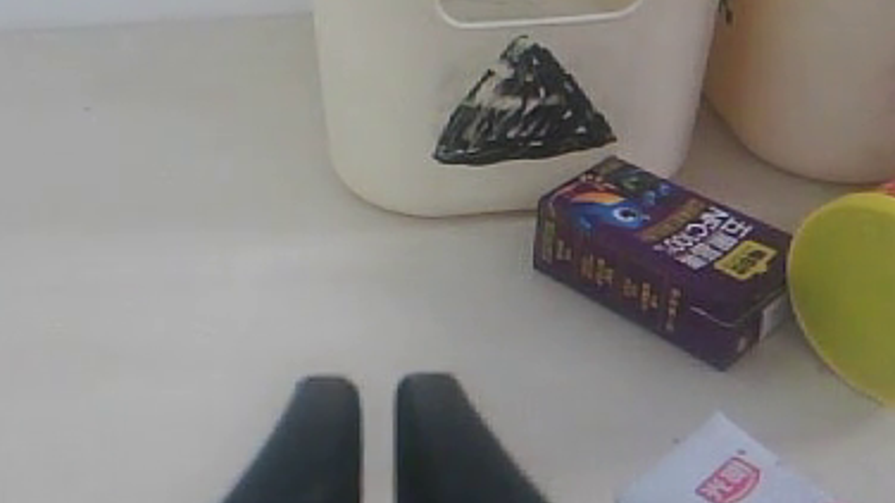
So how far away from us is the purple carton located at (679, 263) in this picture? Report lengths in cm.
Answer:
Roughly 39.9 cm.
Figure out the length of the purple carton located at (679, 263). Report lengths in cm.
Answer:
I'd put the purple carton located at (679, 263) at 9.4 cm.
